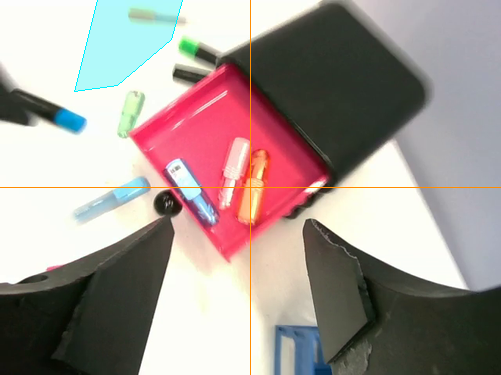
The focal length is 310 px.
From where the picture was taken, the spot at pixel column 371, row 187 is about 0.536 m away.
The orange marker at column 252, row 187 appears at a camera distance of 0.351 m.
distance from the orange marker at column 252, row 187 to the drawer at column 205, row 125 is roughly 0.099 m
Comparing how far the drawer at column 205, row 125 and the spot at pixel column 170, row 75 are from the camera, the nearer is the drawer at column 205, row 125.
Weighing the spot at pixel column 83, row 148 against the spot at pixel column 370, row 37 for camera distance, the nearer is the spot at pixel column 370, row 37.
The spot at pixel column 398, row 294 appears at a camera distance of 0.062 m.
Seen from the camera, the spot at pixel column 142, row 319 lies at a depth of 0.110 m.
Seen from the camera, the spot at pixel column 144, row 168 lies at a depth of 0.467 m.
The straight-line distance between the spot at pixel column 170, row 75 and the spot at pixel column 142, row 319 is 0.505 m.
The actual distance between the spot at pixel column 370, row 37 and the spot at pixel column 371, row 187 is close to 0.246 m.
